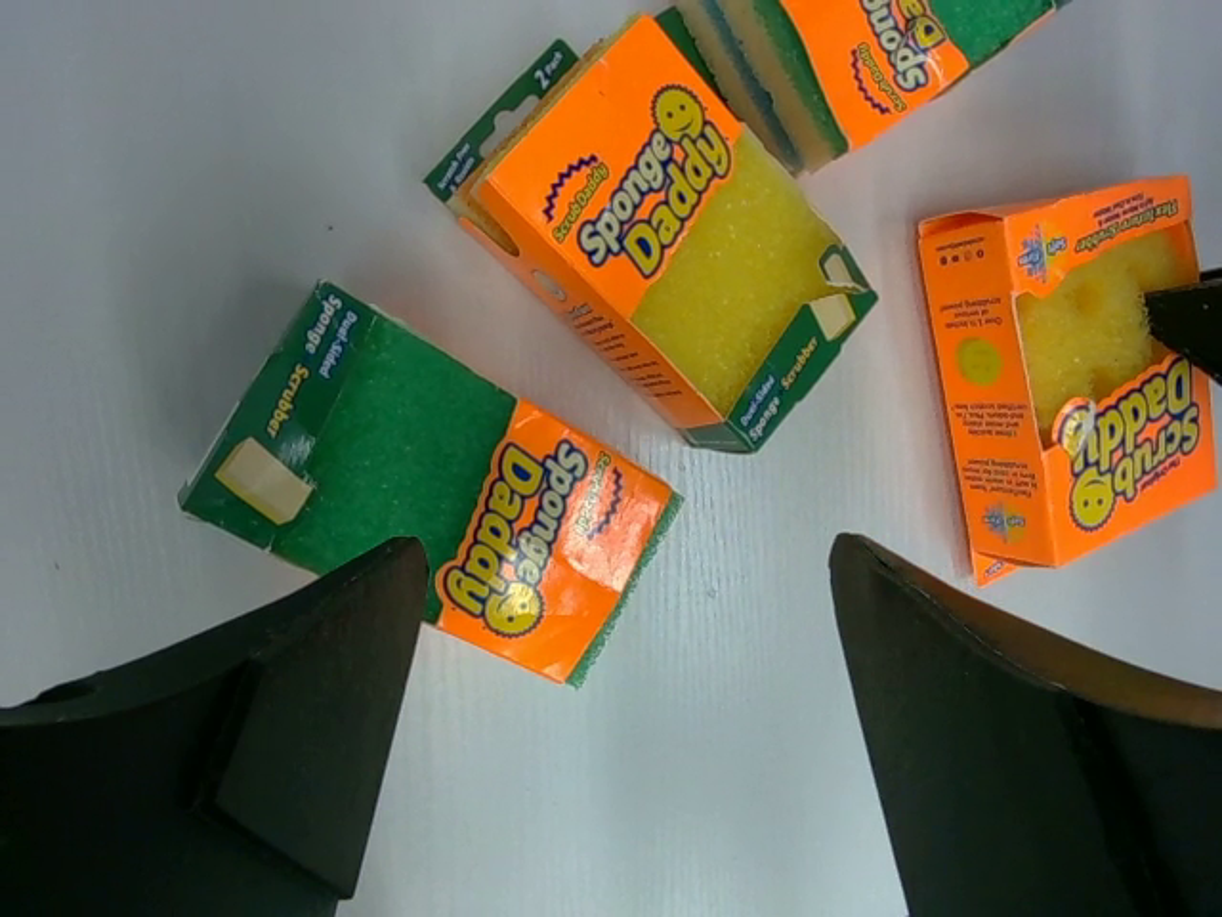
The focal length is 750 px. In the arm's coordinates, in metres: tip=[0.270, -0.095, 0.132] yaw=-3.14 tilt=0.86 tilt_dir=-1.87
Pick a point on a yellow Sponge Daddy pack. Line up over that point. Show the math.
Yellow Sponge Daddy pack: pixel (634, 205)
Spot straight below the gripper: (549, 513)
Offset right in the picture ~ 0.025 m
Offset up in the picture ~ 0.088 m
Picture right, in the arm's axes = (cos(yaw), sin(yaw)) = (cos(-3.14), sin(-3.14)) = (-1.000, -0.002)
Picture up, in the arm's axes = (-sin(yaw), cos(yaw)) = (0.002, -1.000)
Move = offset right * picture right + offset up * picture up = 0.025 * (-1.000, -0.002) + 0.088 * (0.002, -1.000) = (-0.025, -0.088) m
Target = tip + move = (0.270, -0.095) + (-0.025, -0.088) = (0.245, -0.183) m
Distance to move = sqrt((-0.025)**2 + (-0.088)**2) = 0.091 m
Lined up before the move (within 0.02 m)? 0.091 >= 0.02, so no
